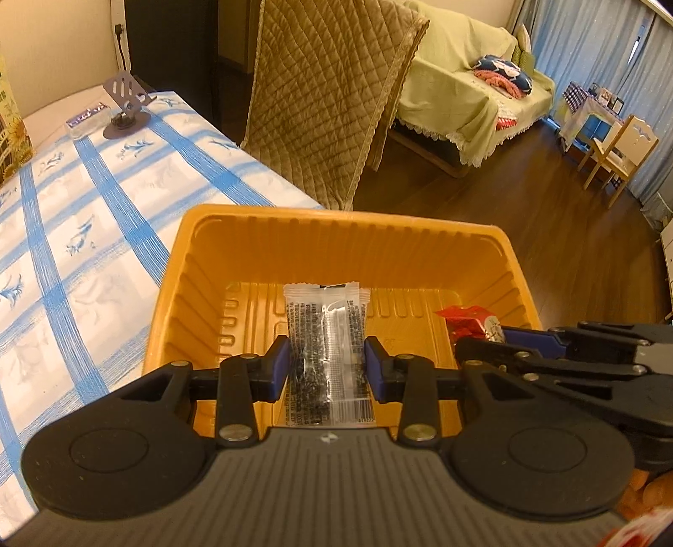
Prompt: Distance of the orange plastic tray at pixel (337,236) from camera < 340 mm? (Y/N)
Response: Y

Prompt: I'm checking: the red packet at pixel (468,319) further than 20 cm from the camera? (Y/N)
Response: N

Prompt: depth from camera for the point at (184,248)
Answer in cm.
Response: 20.1

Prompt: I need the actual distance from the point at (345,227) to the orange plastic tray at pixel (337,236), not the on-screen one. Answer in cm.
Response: 1.0

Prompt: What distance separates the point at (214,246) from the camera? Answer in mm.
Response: 232

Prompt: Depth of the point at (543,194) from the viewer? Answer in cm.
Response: 188.5

